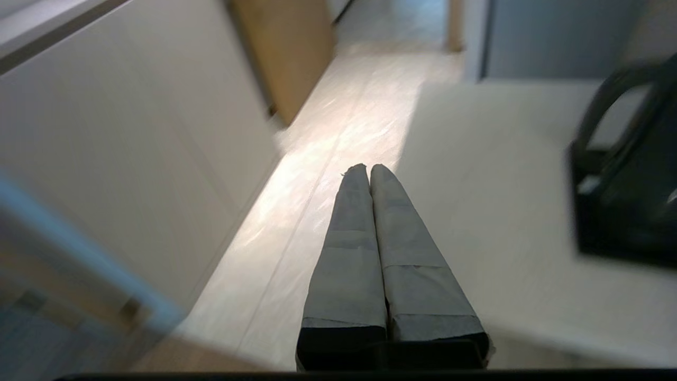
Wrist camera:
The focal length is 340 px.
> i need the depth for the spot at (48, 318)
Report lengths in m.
About 1.719 m from the camera.
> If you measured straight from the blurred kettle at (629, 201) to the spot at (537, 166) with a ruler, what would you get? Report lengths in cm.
~17.1 cm
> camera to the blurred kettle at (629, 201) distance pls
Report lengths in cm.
It's roughly 48.8 cm from the lens.
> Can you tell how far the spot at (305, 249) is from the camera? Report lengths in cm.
About 180.6 cm.
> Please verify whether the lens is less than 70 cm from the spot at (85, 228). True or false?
false
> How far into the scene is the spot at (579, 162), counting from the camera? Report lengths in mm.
About 609 mm.
